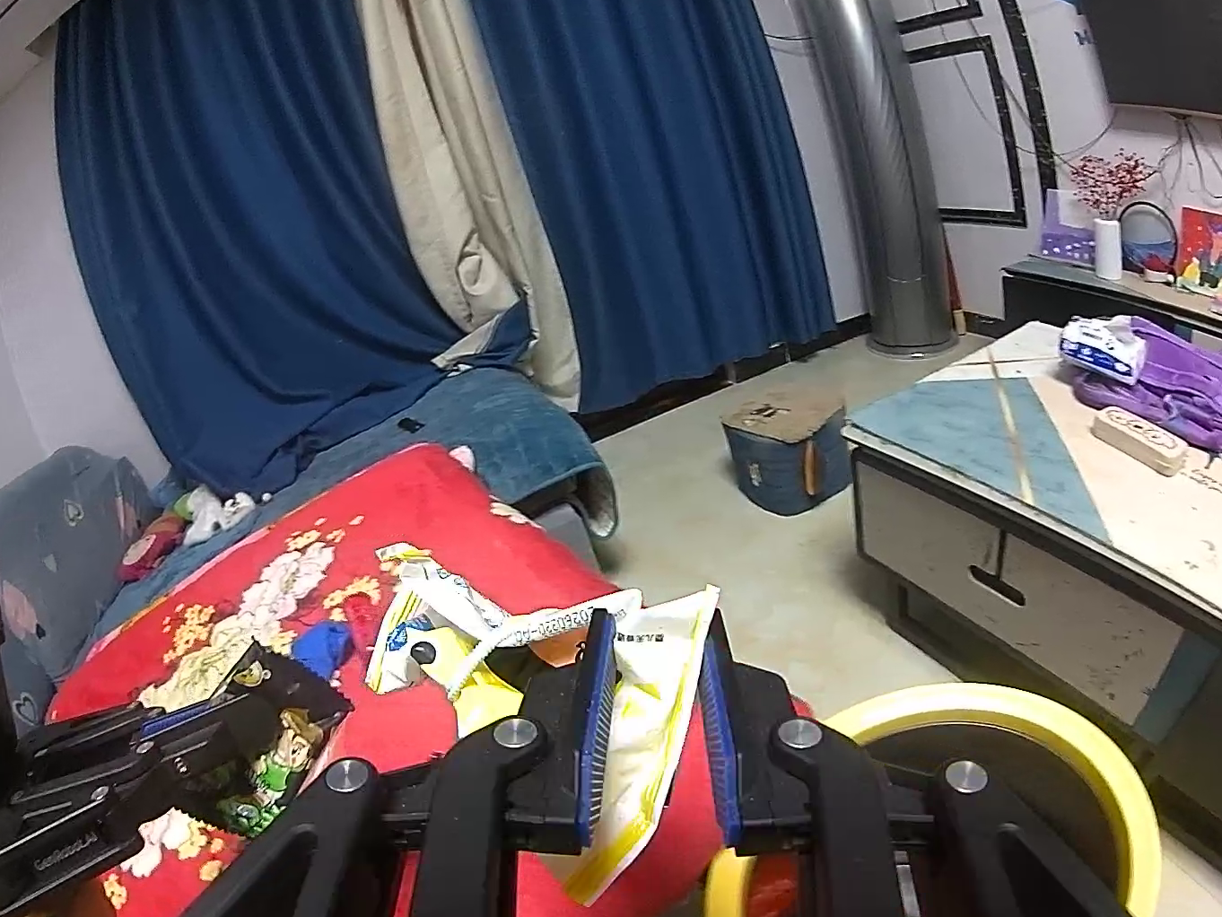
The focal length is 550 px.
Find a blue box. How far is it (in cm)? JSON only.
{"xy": [787, 450], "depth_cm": 130.0}
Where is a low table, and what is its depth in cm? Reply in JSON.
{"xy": [1110, 495], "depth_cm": 51.5}
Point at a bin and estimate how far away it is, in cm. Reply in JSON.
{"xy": [975, 711], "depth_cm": 29.7}
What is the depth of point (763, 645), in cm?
105.8
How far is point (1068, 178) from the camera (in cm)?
133.7
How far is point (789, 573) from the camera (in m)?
1.219
